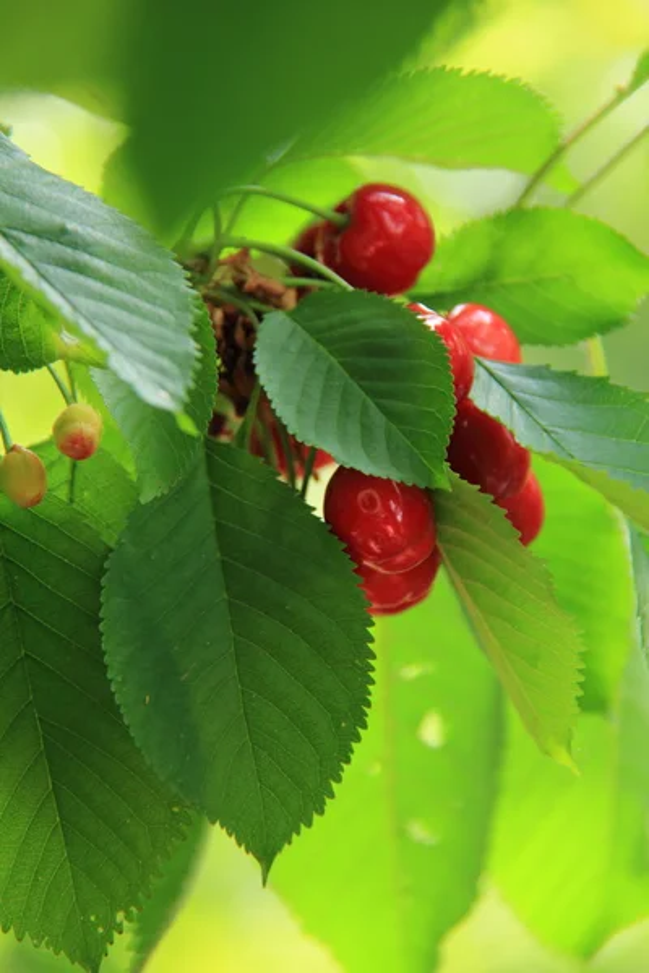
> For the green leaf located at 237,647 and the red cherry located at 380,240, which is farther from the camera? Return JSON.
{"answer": "red cherry"}
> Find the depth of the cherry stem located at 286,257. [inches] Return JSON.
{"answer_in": 15.3}
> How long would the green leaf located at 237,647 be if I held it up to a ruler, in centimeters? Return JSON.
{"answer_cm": 8.0}
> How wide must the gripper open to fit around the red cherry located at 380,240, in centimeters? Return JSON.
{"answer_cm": 2.3}
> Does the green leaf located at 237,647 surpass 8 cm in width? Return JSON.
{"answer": false}
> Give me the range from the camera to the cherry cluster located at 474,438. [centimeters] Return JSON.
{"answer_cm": 36.7}
